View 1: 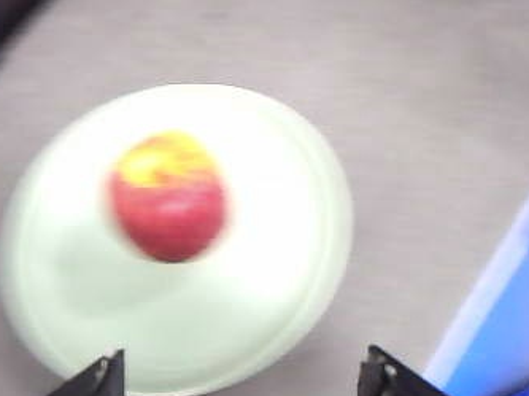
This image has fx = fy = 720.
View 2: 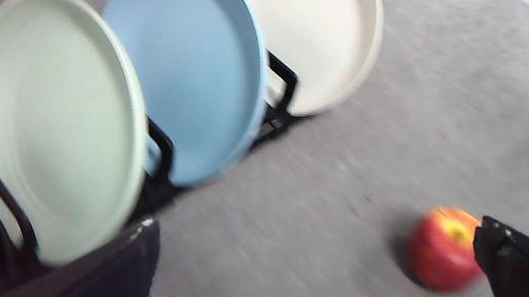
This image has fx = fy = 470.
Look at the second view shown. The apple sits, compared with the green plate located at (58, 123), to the right in the photo.
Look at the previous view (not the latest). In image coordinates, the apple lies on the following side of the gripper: left.
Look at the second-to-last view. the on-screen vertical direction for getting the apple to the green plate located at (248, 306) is down
